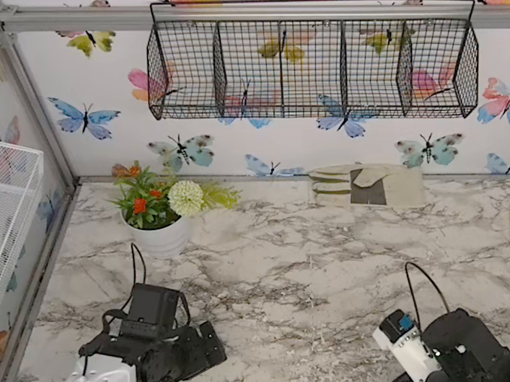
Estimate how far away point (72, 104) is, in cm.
112.1
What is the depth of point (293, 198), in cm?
120.8
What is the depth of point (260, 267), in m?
1.081
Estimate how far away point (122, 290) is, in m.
1.049
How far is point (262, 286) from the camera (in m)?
1.051
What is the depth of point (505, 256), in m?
1.104
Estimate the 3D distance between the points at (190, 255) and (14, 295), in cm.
35.2
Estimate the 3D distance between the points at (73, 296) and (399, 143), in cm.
75.1
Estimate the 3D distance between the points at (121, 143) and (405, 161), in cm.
64.0
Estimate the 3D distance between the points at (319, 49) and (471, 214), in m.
0.487
